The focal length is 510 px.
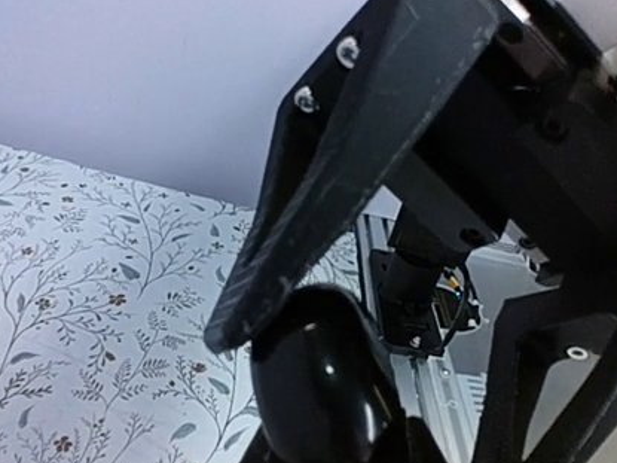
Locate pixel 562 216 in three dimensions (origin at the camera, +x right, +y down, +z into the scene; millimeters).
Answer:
(69, -3, 126)

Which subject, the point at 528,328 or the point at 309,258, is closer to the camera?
the point at 309,258

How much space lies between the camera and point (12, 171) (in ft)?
2.060

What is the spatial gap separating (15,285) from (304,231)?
0.478 metres

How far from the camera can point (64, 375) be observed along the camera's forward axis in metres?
0.380

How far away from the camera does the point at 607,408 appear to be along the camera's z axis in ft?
0.303

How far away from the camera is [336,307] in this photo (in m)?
0.082

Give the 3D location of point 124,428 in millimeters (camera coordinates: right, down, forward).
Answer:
(-142, 153, 357)

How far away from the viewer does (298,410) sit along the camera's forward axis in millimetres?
70

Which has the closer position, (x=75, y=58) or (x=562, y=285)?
(x=562, y=285)

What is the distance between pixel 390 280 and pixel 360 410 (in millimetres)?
512

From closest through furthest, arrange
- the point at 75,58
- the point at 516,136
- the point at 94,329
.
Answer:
the point at 516,136 < the point at 94,329 < the point at 75,58

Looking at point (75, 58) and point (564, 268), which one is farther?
point (75, 58)

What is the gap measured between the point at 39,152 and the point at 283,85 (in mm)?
423

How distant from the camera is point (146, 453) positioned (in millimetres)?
344

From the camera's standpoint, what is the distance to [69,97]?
70.7cm

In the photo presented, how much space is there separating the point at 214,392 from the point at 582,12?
1.292 ft

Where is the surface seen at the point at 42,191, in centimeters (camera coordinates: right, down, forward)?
(-35.3, -4.6, 61.0)

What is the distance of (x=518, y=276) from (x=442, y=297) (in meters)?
0.188

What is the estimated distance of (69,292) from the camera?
1.535 ft

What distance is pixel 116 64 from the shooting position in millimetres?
682

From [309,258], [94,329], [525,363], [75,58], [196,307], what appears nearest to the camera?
[309,258]

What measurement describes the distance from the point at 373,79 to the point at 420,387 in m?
0.443
